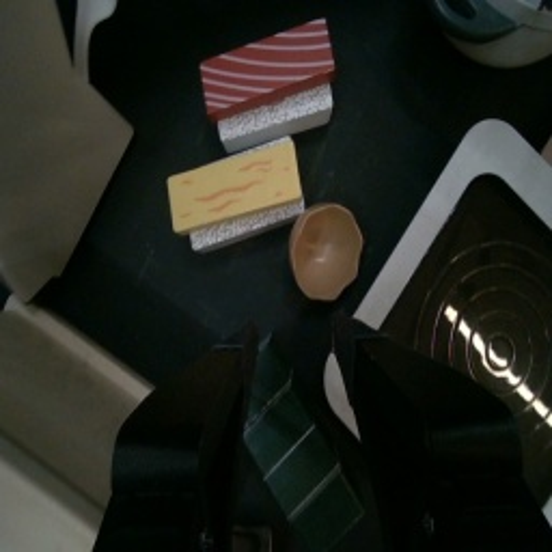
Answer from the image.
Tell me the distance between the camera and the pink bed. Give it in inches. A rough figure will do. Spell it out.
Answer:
Can't see any pink bed.
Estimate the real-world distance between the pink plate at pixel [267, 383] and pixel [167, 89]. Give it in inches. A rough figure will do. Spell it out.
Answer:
Pink plate not visible.
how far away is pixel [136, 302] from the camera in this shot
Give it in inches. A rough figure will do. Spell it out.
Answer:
Eight inches.
